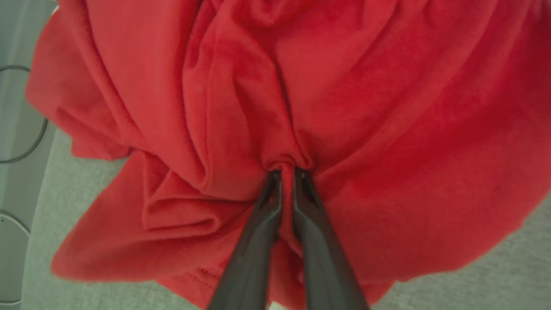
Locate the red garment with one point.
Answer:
(360, 129)

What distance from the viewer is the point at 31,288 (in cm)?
13.4

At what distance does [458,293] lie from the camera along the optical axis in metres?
0.086

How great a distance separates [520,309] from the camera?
0.084 metres

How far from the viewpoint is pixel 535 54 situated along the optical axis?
7.3 centimetres

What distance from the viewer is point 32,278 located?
13.5 cm

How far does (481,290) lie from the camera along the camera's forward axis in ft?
0.280
